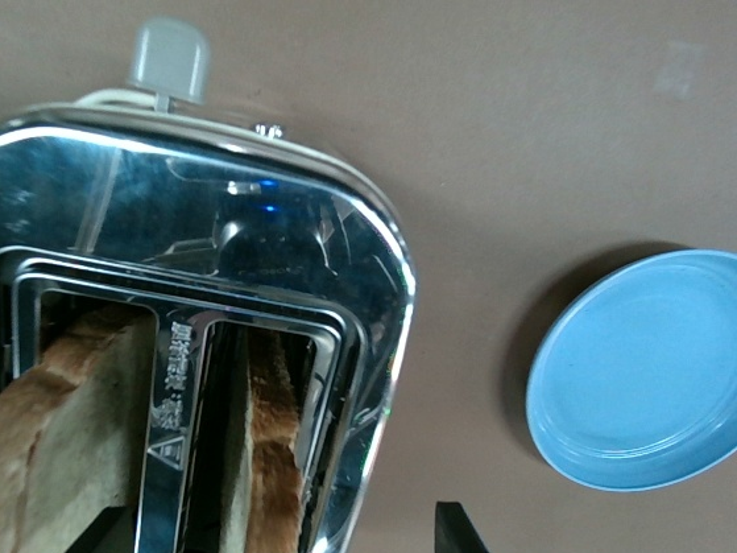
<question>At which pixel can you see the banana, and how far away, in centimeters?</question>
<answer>Banana not found.</answer>
